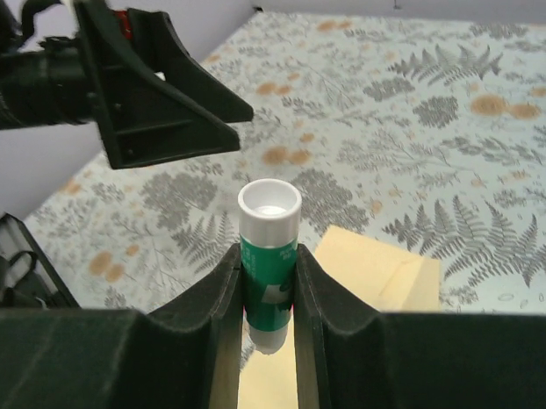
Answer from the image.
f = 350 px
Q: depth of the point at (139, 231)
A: 51.8 cm
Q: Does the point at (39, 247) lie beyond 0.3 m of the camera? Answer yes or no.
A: yes
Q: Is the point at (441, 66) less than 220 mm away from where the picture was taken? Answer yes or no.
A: no
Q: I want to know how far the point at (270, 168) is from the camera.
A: 50.3 cm
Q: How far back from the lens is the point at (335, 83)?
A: 57.2 cm
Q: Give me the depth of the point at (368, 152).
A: 45.9 cm
